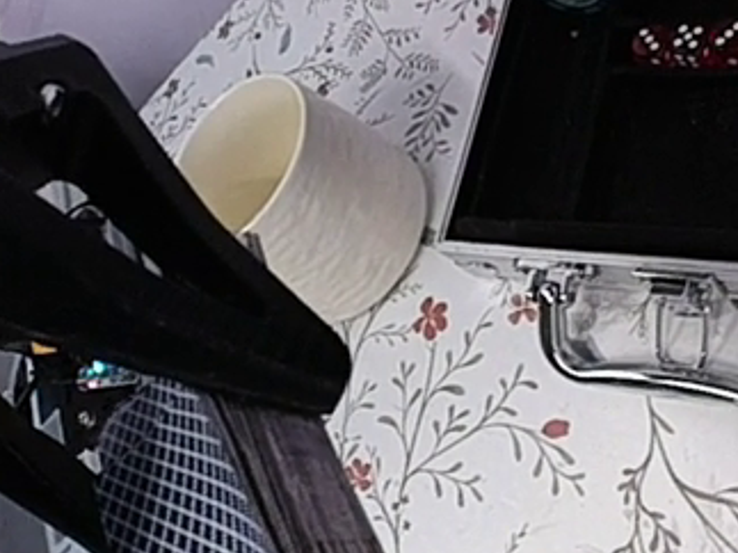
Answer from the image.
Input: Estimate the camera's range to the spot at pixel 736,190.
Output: 0.262 metres
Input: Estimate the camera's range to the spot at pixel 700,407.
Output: 0.256 metres
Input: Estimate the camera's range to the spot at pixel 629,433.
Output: 0.270 metres
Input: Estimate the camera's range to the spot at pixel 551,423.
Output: 0.291 metres
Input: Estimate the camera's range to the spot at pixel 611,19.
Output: 0.320 metres
